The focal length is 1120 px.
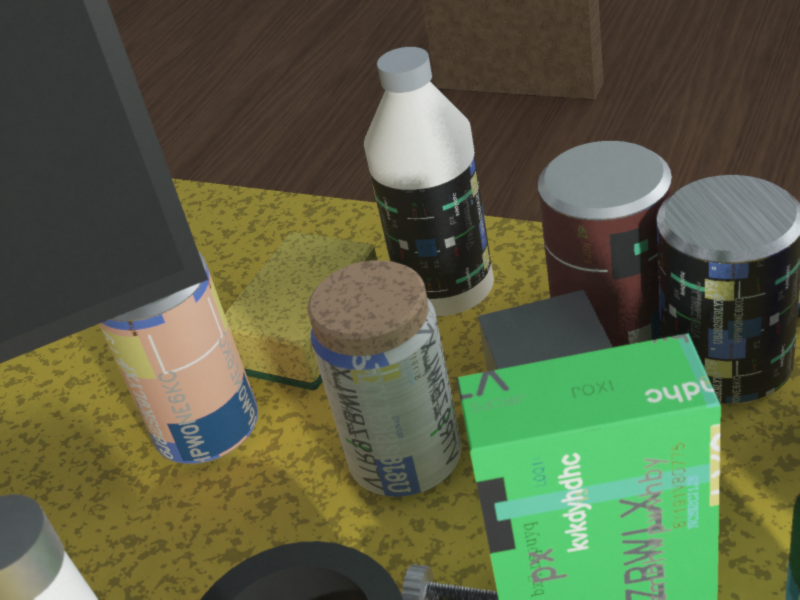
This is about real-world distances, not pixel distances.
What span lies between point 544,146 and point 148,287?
5.510ft

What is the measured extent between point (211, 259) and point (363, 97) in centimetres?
163.8

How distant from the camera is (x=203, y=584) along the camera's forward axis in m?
0.593

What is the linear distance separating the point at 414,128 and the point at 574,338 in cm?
15.5

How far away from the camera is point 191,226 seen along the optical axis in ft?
2.808

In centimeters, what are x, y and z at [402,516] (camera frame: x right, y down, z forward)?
(0.1, 11.7, 60.5)

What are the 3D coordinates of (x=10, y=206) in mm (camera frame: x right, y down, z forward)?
(-168, -40, 482)

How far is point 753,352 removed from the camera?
1.953ft

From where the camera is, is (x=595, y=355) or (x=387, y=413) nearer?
(x=595, y=355)

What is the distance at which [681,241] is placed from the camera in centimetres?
57.0

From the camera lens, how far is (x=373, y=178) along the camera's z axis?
680 millimetres

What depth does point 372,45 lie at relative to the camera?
2582 mm

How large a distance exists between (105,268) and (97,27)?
0.115 meters

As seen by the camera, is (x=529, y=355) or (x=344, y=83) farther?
(x=344, y=83)

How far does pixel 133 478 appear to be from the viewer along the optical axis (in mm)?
662

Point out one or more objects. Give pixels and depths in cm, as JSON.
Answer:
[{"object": "can", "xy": [607, 233], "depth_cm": 60.7}, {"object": "sponge", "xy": [282, 308], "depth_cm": 69.6}]

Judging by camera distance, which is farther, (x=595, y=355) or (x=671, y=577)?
(x=671, y=577)

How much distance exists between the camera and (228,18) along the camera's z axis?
283.0cm
